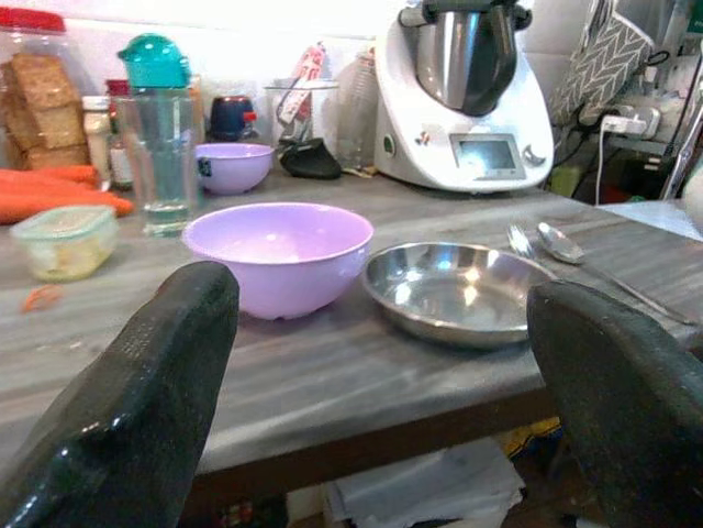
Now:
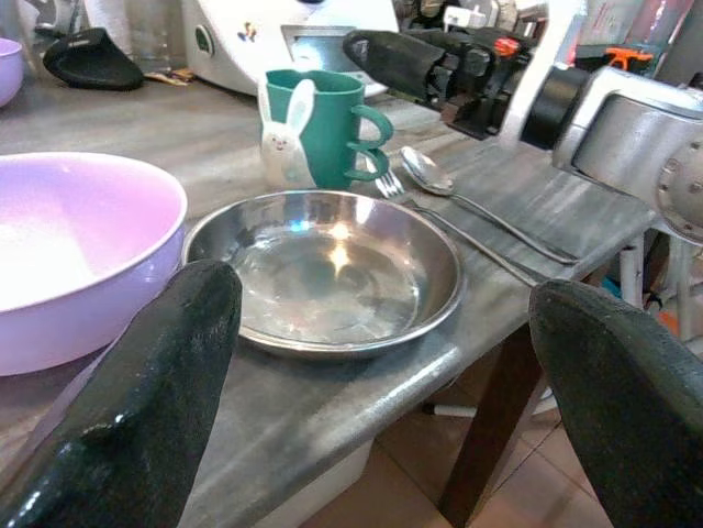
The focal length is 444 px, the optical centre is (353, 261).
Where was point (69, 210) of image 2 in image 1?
[298, 236]
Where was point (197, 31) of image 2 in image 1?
[385, 139]
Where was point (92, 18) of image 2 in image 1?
[315, 131]
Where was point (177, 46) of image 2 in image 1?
[368, 150]
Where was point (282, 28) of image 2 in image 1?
[450, 135]
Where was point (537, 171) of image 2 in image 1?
[681, 255]
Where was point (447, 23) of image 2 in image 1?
[603, 130]
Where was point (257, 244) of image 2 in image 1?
[413, 276]
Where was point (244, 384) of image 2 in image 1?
[391, 348]
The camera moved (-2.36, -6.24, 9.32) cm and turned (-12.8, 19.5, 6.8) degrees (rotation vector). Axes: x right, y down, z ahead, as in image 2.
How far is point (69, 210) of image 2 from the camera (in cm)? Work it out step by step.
Match in image 1: (298, 236)
Lens distortion: small
Without the rotation = (298, 236) rotated by (12.8, -19.5, -6.8) degrees = (115, 142)
Disparity in y = 142 − 210 = -68 px
Pixels from centre = 142 − 261 = -119 px
Depth = (focal length × move down − pixels from centre × move ahead) / disparity = (444 × (-6.24) − (-119) × 9.32) / (-68) = (-2770.56 − (-1109.08)) / (-68) = -1661.48 / (-68) = 24.4 cm
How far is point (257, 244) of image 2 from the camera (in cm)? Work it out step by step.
Match in image 1: (413, 276)
Lens distortion: small
Without the rotation = (413, 276) rotated by (12.8, -19.5, -6.8) degrees = (255, 176)
Disparity in y = 176 − 244 = -68 px
Pixels from centre = 176 − 261 = -85 px
Depth = (focal length × move down − pixels from centre × move ahead) / disparity = (444 × (-6.24) − (-85) × 9.32) / (-68) = (-2770.56 − (-792.2)) / (-68) = -1978.36 / (-68) = 29.1 cm
